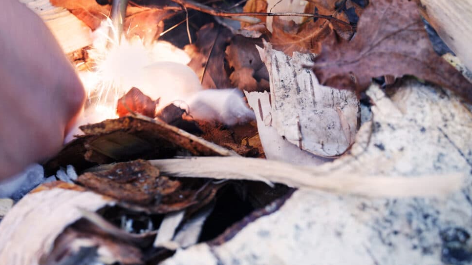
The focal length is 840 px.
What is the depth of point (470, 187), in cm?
32.7
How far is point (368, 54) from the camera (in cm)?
34.6
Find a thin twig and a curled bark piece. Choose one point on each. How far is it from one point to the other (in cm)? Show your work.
Thin twig: pixel (241, 13), depth ≈ 41.2 cm
Curled bark piece: pixel (309, 106), depth ≈ 36.8 cm
Difference across the image ≈ 4.8 cm
Depth difference = 41.2 - 36.8 = 4.4 cm
Total distance = sqrt(difference across the image^2 + depth difference^2) = sqrt(4.8^2 + 4.4^2) = 6.5 cm
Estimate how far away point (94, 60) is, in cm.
42.8
